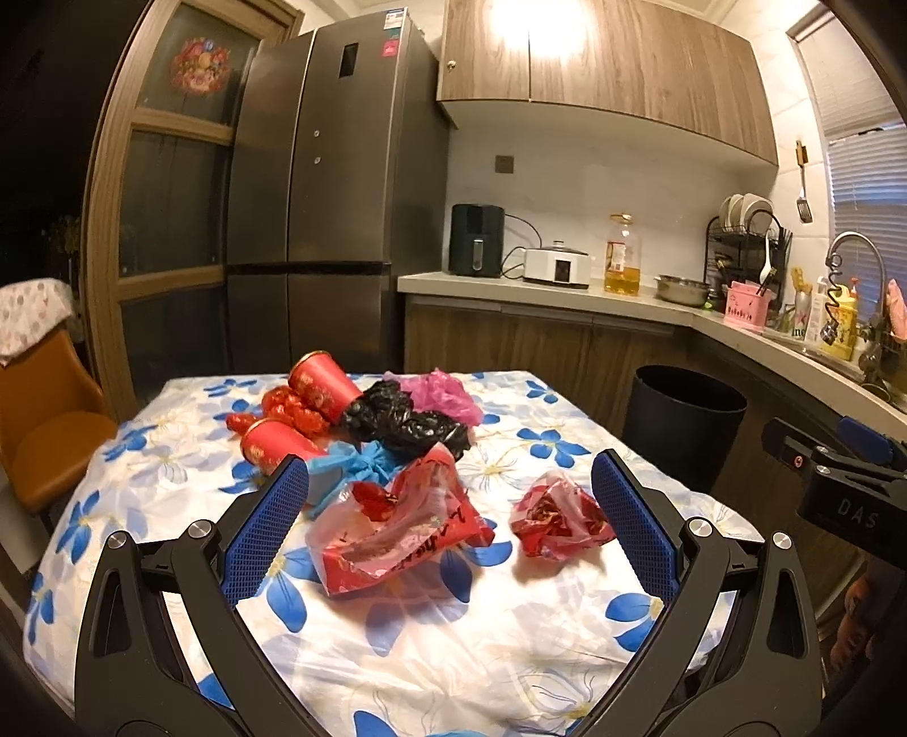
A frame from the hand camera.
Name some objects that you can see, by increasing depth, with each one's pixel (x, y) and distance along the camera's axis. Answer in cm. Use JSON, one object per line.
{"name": "red plastic bag", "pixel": [373, 533], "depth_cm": 19.9}
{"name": "red plastic bag", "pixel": [556, 520], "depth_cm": 24.1}
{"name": "blue plastic bag", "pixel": [343, 465], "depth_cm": 27.7}
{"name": "red paper cup", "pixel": [268, 441], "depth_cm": 28.5}
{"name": "black plastic bag", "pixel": [384, 413], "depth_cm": 33.0}
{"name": "red plastic bag", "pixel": [281, 403], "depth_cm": 38.4}
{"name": "red paper cup", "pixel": [317, 377], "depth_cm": 39.3}
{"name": "black trash can", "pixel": [685, 423], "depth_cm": 40.1}
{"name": "pink plastic bag", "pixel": [438, 390], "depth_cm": 41.8}
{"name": "gray refrigerator", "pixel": [338, 183], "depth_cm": 92.1}
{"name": "metal bowl", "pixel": [691, 293], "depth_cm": 114.6}
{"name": "cooking oil bottle", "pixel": [623, 259], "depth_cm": 120.3}
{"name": "black air fryer", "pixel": [476, 243], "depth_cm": 127.2}

